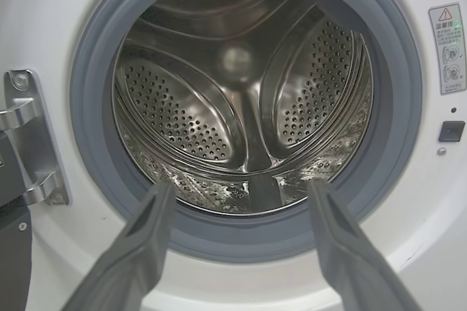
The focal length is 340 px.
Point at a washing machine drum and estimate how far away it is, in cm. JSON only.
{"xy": [263, 103], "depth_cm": 70.8}
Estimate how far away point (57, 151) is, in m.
0.336
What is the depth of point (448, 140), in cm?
34.7
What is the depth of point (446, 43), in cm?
30.1
